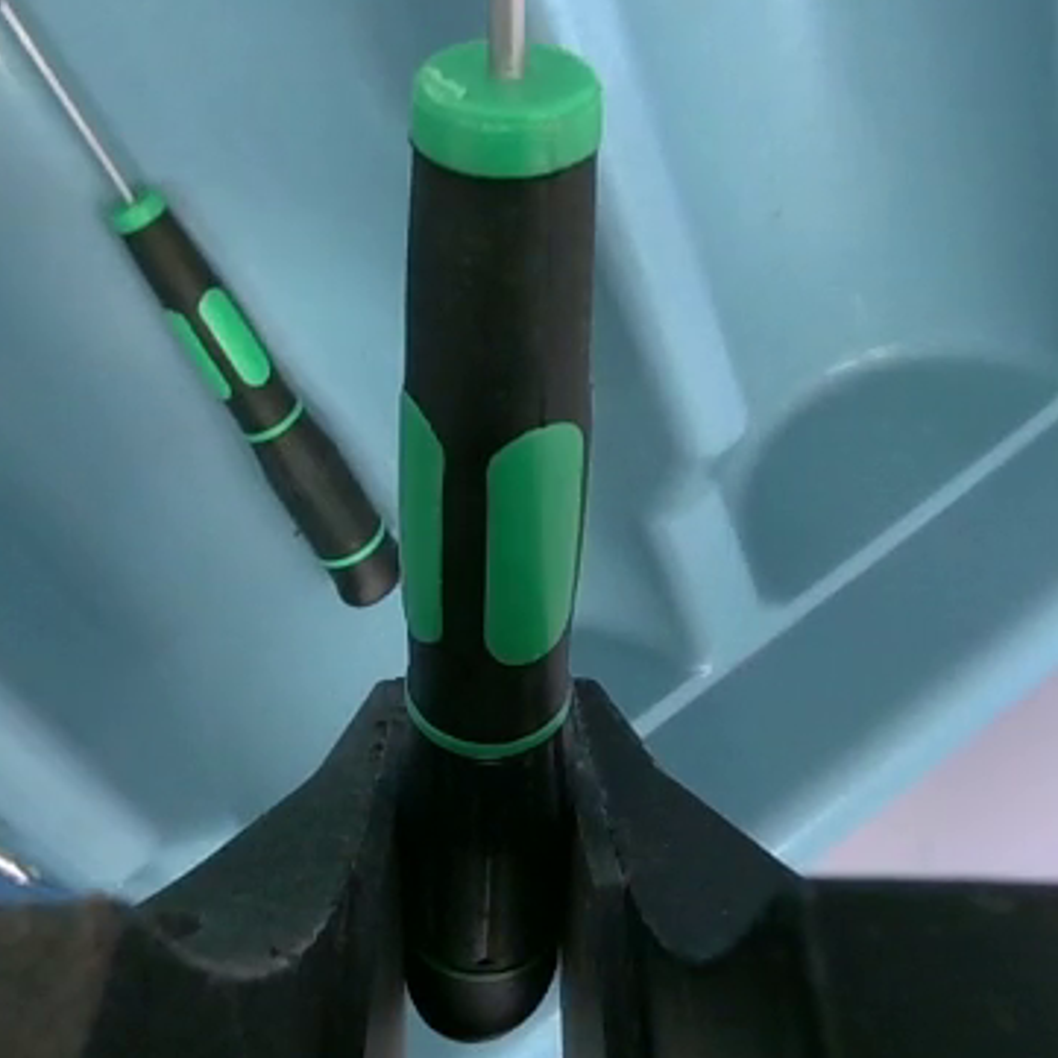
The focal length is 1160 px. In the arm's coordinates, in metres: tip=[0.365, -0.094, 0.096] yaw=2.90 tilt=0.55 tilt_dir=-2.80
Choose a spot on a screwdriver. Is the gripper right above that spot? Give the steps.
Screwdriver: pixel (332, 511)
Going straight down, the gripper lands at: (258, 425)
Error right in the picture ≈ 0.013 m
Error up in the picture ≈ -0.022 m
Picture right, in the arm's axes = (cos(yaw), sin(yaw)) = (cos(2.90), sin(2.90)) = (-0.971, 0.239)
Picture up, in the arm's axes = (-sin(yaw), cos(yaw)) = (-0.239, -0.971)
Move = error right * picture right + error up * picture up = 0.013 * (-0.971, 0.239) + (-0.022) * (-0.239, -0.971) = (-0.007, 0.024) m
Goal = tip + move = (0.365, -0.094) + (-0.007, 0.024) = (0.358, -0.070) m
Length of the move = sqrt((-0.007)^2 + 0.024^2) = 0.025 m
Lined up (within 0.02 m)? 0.025 >= 0.02, so no
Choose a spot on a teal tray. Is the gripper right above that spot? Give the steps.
Teal tray: pixel (983, 89)
Going straight down, the gripper lands at: (258, 425)
Error right in the picture ≈ 0.151 m
Error up in the picture ≈ 0.051 m
Picture right, in the arm's axes = (cos(yaw), sin(yaw)) = (cos(2.90), sin(2.90)) = (-0.971, 0.239)
Picture up, in the arm's axes = (-sin(yaw), cos(yaw)) = (-0.239, -0.971)
Move = error right * picture right + error up * picture up = 0.151 * (-0.971, 0.239) + 0.051 * (-0.239, -0.971) = (-0.159, -0.013) m
Goal = tip + move = (0.365, -0.094) + (-0.159, -0.013) = (0.206, -0.107) m
Length of the move = sqrt((-0.159)^2 + (-0.013)^2) = 0.160 m
Lined up (within 0.02 m)? 0.160 >= 0.02, so no
